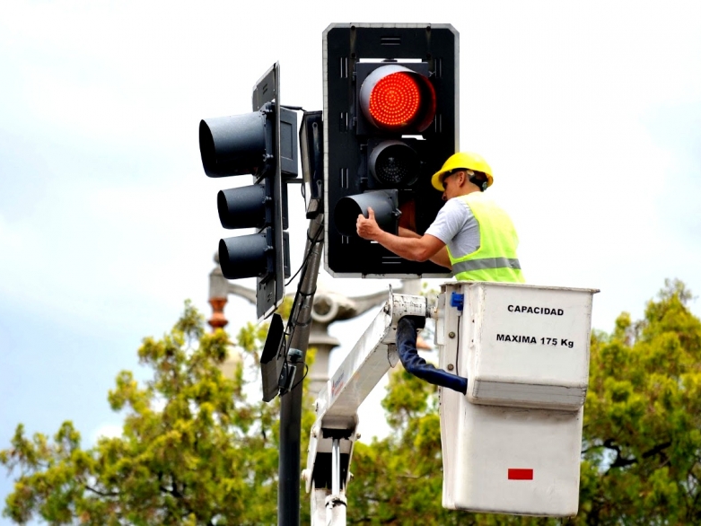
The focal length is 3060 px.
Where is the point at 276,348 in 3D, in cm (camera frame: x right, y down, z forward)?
(-41, 48, 1714)

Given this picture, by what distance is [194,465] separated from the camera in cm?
4382

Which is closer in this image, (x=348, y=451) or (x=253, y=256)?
(x=253, y=256)

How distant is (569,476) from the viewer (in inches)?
569

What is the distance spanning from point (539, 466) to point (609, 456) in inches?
1079

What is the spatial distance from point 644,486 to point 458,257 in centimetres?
2611

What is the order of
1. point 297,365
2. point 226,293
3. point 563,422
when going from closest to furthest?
point 563,422 → point 297,365 → point 226,293

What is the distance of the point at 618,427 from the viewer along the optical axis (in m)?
40.7

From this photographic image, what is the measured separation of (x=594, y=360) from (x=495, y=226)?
29.2 meters

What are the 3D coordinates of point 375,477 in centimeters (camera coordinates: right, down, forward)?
(34, 294, 4187)

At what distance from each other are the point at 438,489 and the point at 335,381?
22590 millimetres

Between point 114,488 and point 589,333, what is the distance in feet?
102

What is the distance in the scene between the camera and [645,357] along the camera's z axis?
43994 mm

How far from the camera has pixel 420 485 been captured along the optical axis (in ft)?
136

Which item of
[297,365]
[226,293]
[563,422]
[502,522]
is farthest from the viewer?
[226,293]

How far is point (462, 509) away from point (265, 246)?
190cm

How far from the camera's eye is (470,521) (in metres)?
41.2

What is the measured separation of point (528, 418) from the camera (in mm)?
14304

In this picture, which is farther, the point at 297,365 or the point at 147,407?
the point at 147,407

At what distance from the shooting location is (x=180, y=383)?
153ft

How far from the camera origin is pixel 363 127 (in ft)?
48.8

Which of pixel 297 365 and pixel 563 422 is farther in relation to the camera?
pixel 297 365

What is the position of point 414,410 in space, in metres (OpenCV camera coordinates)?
(0.93, 2.14, 44.47)
